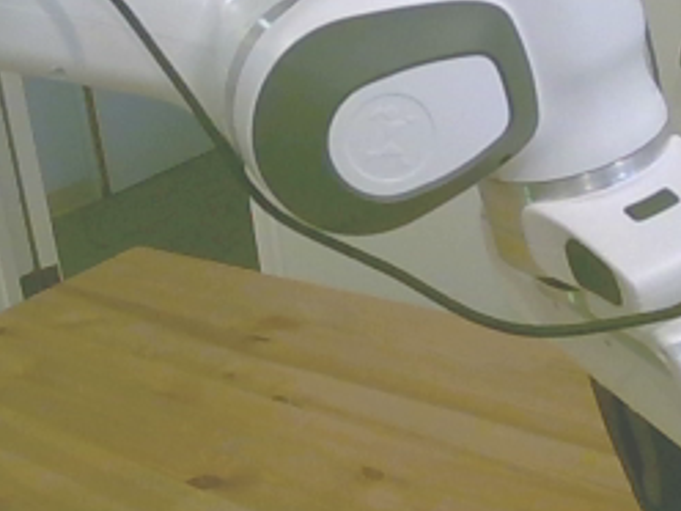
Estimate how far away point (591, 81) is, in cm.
41.9
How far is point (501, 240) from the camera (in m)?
0.47
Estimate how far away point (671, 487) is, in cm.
51.3
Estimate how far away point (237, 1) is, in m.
0.49
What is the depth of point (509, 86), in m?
0.40
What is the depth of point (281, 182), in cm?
40.1
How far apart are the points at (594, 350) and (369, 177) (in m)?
0.17
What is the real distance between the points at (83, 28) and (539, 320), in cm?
26.8
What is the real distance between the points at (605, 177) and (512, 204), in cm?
4.1
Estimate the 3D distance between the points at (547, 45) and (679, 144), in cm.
8.5
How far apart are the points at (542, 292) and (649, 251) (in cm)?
12.9
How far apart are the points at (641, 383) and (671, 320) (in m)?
0.06
